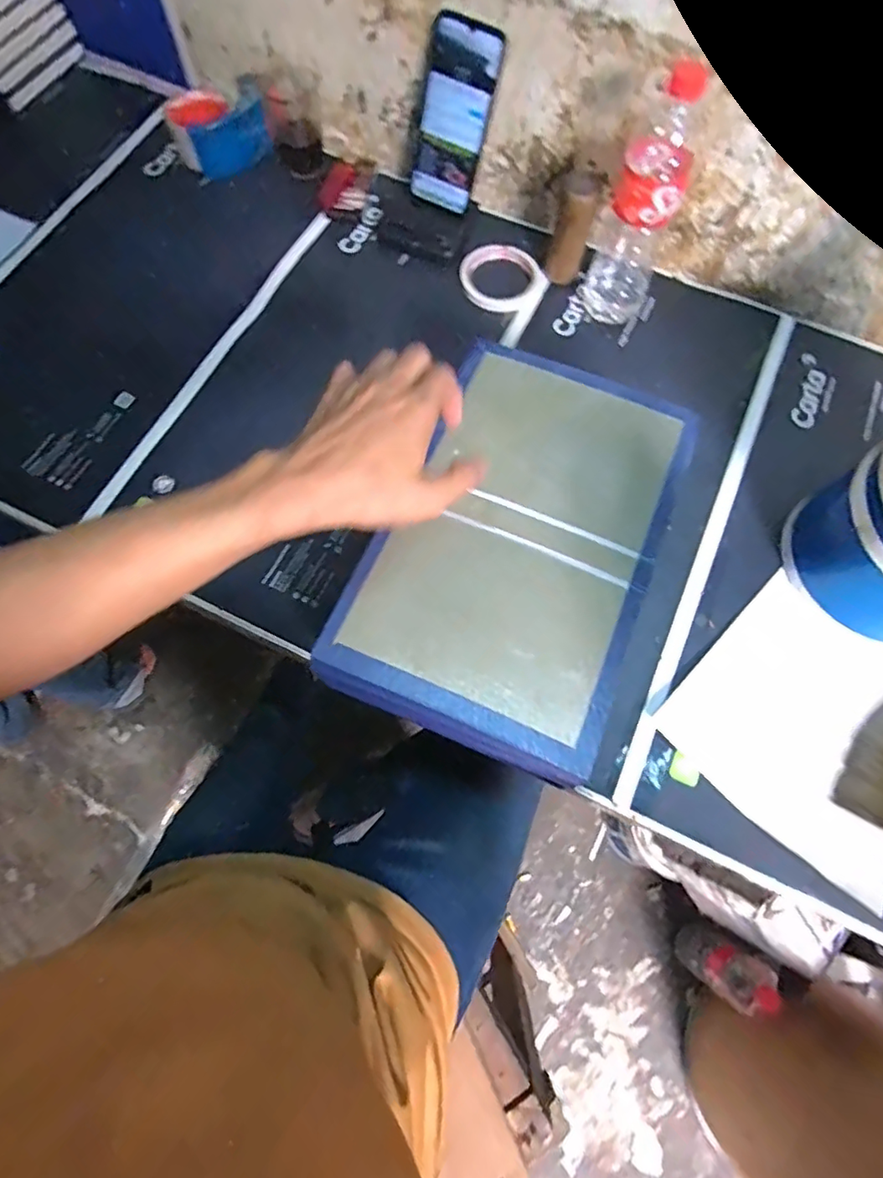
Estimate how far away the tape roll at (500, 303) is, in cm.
66.8
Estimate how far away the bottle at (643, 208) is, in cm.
57.0
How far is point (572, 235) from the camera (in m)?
0.604
